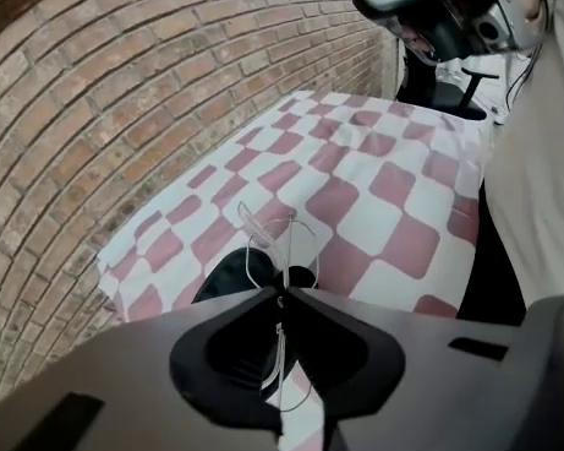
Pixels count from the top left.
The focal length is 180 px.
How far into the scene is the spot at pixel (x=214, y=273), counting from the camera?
23.6cm
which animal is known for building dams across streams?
the beaver
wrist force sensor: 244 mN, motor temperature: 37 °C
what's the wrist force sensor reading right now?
244 mN
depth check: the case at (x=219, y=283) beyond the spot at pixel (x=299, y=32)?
Nope
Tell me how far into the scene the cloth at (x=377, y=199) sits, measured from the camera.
27.3cm
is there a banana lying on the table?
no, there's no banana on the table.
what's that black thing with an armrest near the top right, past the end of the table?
it looks like an office chair.
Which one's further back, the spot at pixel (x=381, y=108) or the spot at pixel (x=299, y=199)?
The spot at pixel (x=381, y=108)
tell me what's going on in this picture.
a gripper with dark fingers is reaching over a table with a checkered cover, around something with thin, round wire-like loops. a dark rounded object sits just beneath it. there's brickwork along one side and a dark chair in the background.
